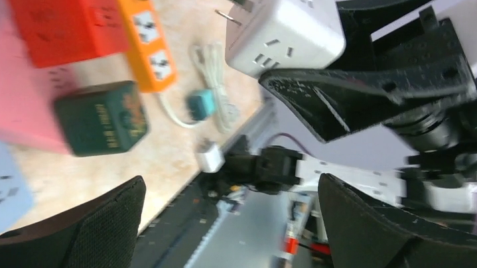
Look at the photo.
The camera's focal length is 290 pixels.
With the origin at the orange-red cube socket at column 68, row 16 and x increasing to the left in the image, is the orange power strip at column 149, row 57's x coordinate positive or negative?
Answer: negative
In the unaltered camera image, is the orange-red cube socket at column 68, row 16 to the left or right of the gripper?
Answer: left
Going by the picture, should the orange power strip be shifted left or right to make it more off-centre?
Answer: left
